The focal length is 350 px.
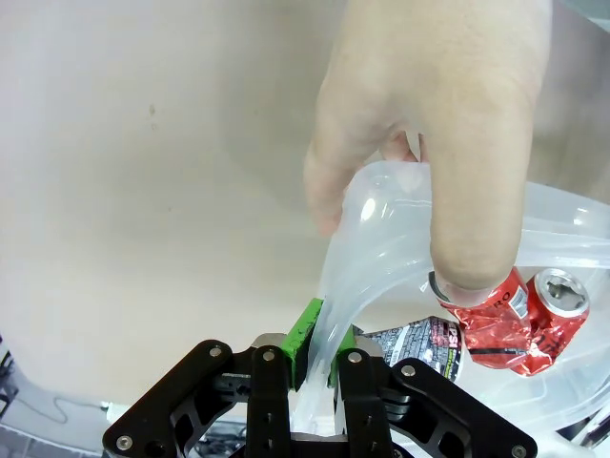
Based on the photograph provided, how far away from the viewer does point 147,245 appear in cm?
31.9

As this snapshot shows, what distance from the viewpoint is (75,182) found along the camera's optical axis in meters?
0.279

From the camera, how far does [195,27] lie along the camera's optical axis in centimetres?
23.0

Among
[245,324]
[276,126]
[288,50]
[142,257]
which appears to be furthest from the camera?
[245,324]

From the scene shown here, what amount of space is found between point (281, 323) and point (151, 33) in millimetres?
320

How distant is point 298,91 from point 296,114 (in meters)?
0.019

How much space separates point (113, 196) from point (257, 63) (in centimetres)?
17.9

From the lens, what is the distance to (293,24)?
23.7 centimetres

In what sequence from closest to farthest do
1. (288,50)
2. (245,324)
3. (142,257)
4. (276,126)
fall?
(288,50) < (276,126) < (142,257) < (245,324)

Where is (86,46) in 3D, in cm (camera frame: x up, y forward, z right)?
(16.0, 22.2, -18.7)

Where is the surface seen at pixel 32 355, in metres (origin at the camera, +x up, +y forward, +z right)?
(-0.186, 0.389, -0.418)

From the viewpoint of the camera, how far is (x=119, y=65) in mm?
236

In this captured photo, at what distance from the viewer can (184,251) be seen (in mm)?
326

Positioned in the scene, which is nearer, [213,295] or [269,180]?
[269,180]

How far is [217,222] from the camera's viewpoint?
0.314m

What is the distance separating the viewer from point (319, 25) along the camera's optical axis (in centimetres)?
23.9

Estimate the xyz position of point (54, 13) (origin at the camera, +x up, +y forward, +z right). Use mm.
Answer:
(195, 200, -221)

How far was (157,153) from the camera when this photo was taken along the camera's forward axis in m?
0.277

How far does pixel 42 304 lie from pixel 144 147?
0.871 ft

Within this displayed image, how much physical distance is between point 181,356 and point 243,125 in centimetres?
29.1

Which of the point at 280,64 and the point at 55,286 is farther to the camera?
the point at 55,286

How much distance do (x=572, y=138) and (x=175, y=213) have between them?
1.423 ft

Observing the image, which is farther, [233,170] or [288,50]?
[233,170]
